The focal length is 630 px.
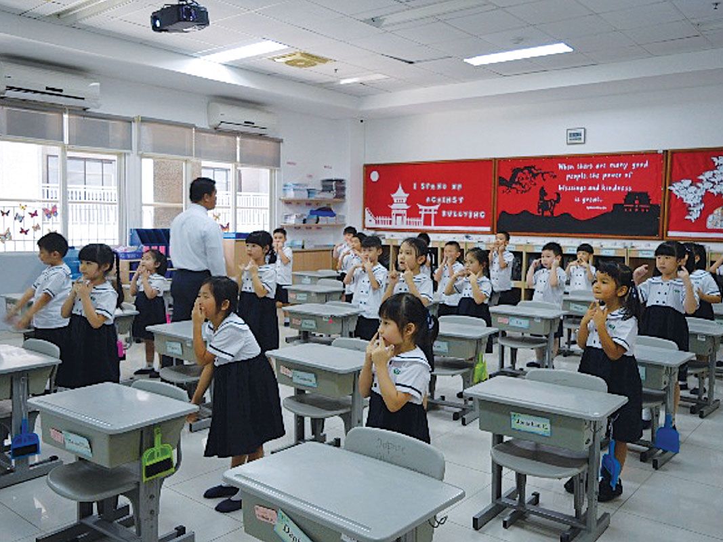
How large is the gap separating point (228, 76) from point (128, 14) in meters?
1.98

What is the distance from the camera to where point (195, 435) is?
4012mm

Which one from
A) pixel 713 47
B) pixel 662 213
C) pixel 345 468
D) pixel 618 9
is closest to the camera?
pixel 345 468

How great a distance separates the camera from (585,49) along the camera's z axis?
21.8 feet

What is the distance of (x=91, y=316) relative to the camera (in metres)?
3.61

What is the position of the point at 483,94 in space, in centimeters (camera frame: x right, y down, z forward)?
(160, -231, 819)

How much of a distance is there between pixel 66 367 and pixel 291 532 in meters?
2.66

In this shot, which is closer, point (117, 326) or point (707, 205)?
point (117, 326)

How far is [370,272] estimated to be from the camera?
4921 mm

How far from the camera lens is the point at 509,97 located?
8220 millimetres

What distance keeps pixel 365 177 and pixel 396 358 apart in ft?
27.5

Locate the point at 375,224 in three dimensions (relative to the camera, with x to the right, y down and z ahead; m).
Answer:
(0.23, -0.77, 10.44)

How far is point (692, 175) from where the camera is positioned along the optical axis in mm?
7530

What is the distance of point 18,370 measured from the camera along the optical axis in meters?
3.01

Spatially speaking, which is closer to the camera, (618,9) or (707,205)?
(618,9)

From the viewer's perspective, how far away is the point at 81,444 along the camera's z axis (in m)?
2.29

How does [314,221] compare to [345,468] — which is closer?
[345,468]

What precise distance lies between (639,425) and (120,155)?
270 inches

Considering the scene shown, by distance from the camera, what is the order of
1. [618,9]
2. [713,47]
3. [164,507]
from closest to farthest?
[164,507] < [618,9] < [713,47]

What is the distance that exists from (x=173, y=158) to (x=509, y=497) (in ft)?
21.8

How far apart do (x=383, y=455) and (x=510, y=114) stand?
25.3ft

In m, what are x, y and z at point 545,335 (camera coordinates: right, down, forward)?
(1.47, 0.51, 4.98)

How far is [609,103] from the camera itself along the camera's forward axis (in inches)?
317
